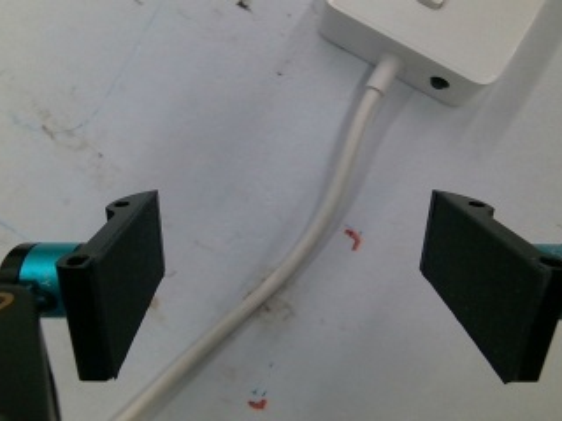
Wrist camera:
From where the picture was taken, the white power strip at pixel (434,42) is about 170 millimetres away.
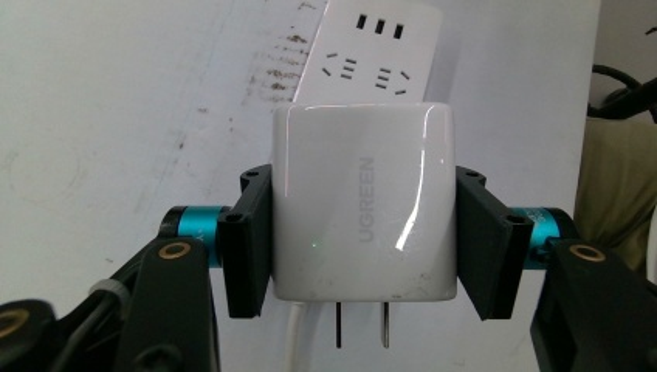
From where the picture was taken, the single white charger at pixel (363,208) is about 92 millimetres away.
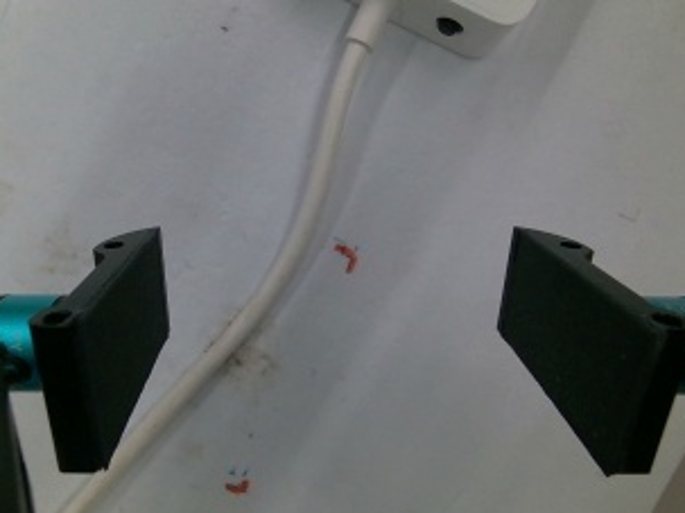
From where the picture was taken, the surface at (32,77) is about 167 millimetres away.
